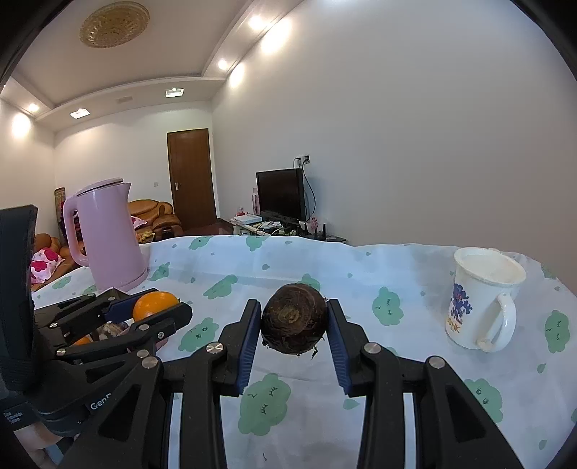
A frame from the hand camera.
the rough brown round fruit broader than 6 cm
No.
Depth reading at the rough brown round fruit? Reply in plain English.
The rough brown round fruit has a depth from the camera of 10.4 cm.
